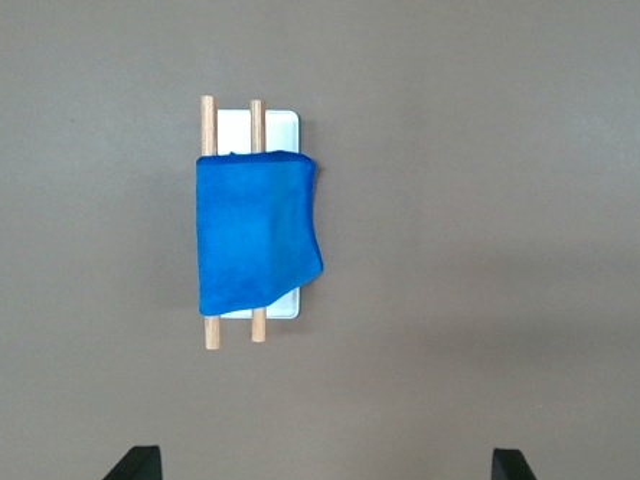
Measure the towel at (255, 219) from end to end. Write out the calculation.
Actual size ≈ 14.9 cm
Endpoints: (251, 154), (262, 305)
Apparent size = sqrt((262 - 251)^2 + (305 - 154)^2) = 151 px
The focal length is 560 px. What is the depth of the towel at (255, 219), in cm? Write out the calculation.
Depth = focal length * actual size / apparent size = 560 * 14.9 / 151 = 55.3 cm
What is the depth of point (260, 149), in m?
0.540
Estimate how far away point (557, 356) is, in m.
0.681
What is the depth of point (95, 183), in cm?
64.6
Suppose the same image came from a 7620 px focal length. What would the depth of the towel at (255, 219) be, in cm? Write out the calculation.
Depth = focal length * actual size / apparent size = 7620 * 14.9 / 151 = 751.9 cm
